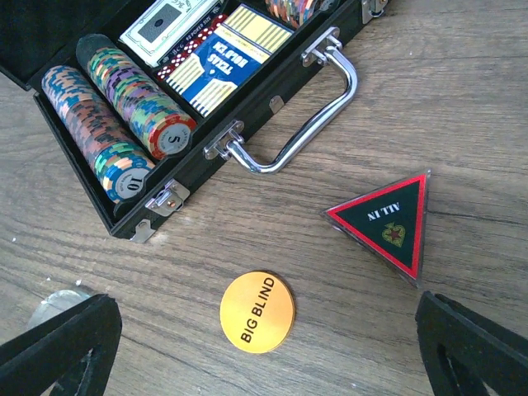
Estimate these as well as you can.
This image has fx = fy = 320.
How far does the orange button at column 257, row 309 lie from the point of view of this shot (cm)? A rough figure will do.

About 20cm.

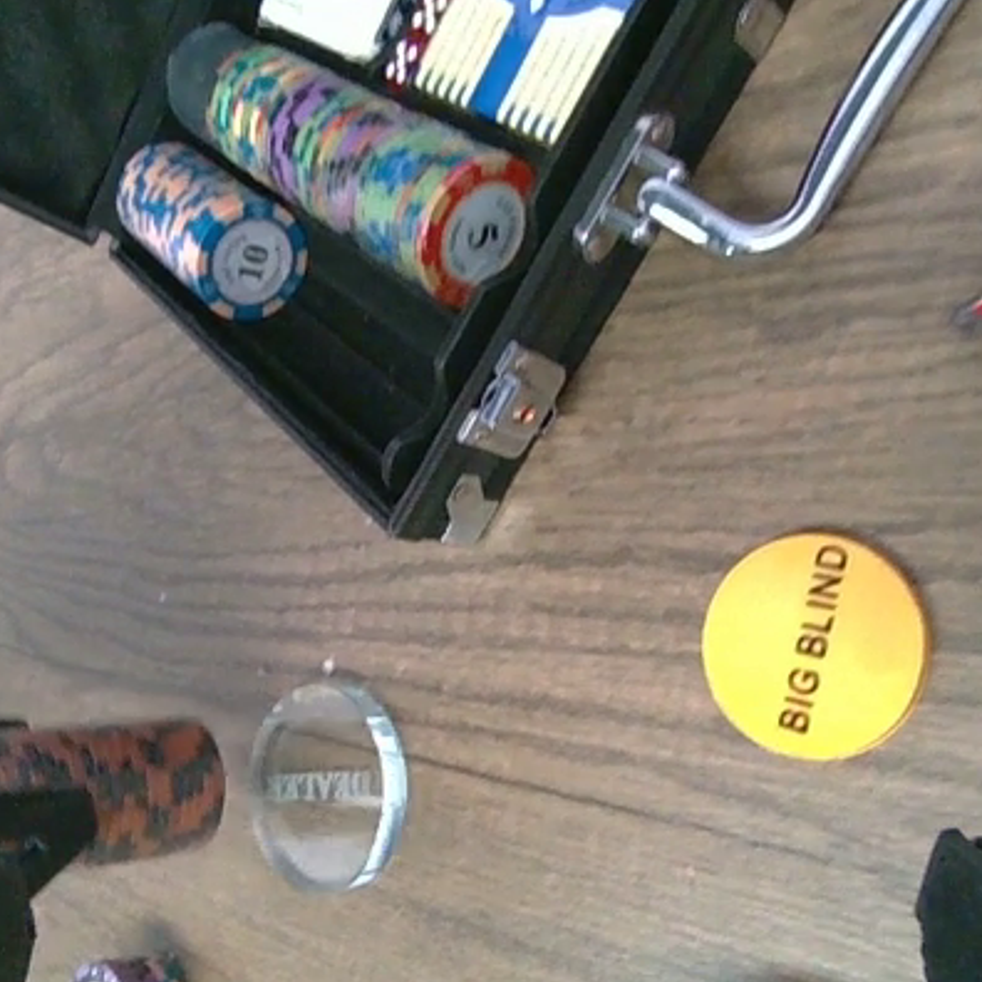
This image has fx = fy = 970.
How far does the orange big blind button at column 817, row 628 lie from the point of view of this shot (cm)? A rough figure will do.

About 20cm.

